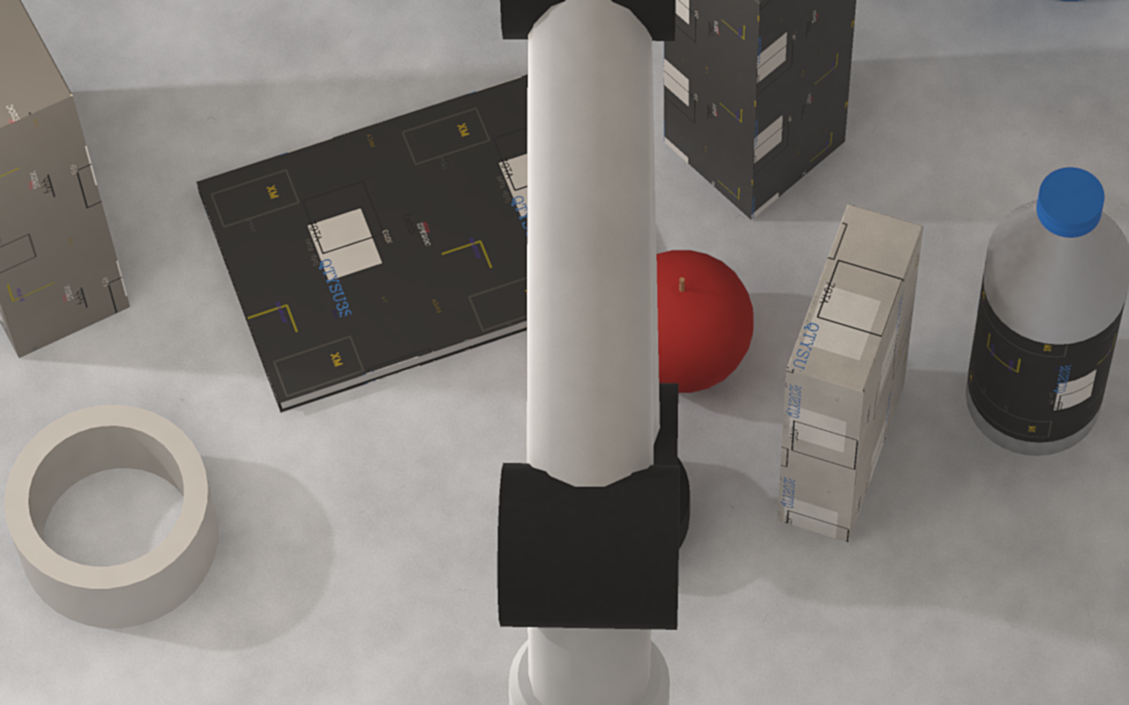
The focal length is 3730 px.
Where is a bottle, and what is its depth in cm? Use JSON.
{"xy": [1048, 317], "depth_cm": 174.1}
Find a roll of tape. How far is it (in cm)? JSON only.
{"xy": [84, 456], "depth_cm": 185.6}
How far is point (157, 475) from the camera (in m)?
1.874
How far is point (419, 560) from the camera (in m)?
1.849
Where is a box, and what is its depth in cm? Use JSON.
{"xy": [848, 372], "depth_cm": 170.5}
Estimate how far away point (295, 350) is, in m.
1.892
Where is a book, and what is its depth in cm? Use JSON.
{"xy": [381, 243], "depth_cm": 191.9}
